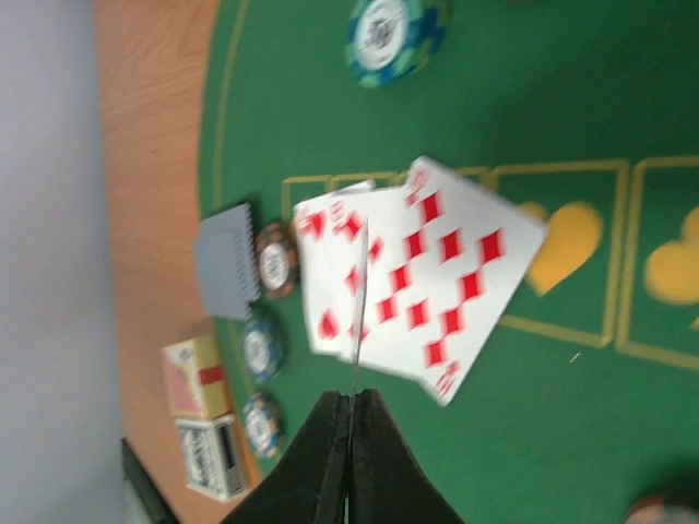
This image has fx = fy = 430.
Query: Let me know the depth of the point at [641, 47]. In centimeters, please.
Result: Roughly 11.6cm.
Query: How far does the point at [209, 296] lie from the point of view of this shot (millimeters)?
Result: Roughly 333mm.
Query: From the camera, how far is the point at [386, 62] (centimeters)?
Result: Roughly 16.8cm.
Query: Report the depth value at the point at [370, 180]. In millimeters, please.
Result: Roughly 200mm.
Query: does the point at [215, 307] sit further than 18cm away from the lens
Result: Yep.
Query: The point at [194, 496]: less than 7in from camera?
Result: Nope.
